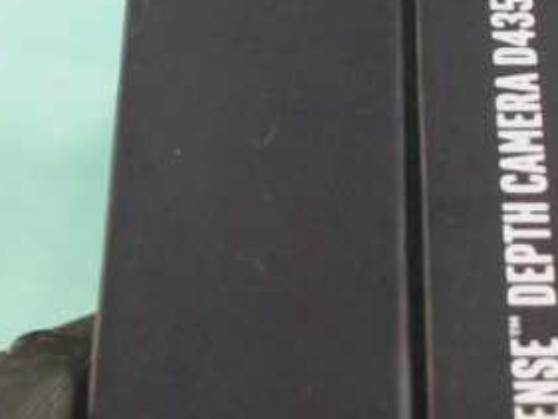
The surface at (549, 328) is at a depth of 0.13 metres.
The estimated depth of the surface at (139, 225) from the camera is 0.13 metres.
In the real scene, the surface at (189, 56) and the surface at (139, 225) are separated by 0.02 metres, point to point.
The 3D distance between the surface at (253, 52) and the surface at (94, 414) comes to 0.04 metres.
